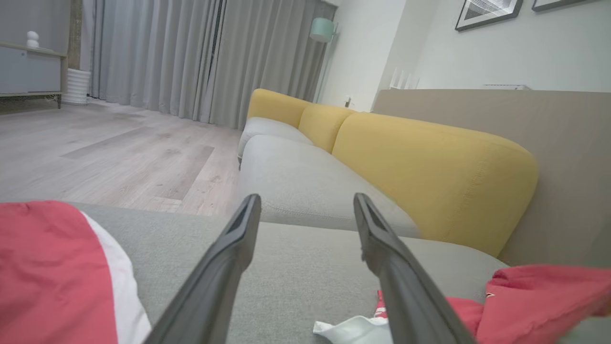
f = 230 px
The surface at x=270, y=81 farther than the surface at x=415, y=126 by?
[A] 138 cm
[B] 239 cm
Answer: B
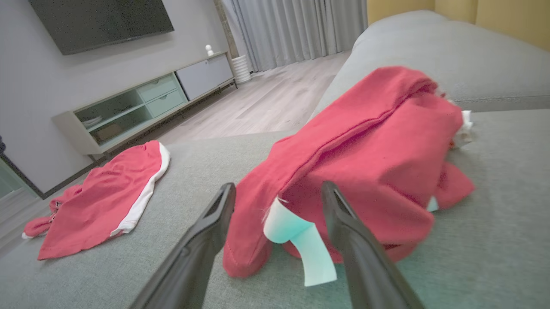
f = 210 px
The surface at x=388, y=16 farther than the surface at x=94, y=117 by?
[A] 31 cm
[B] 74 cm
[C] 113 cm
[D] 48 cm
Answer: A
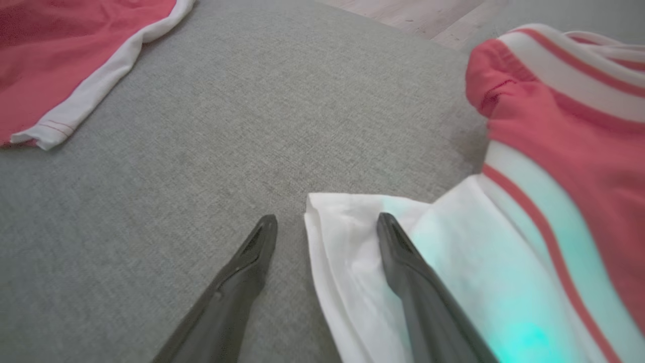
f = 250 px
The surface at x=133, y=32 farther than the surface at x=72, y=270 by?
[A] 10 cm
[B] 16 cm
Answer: A
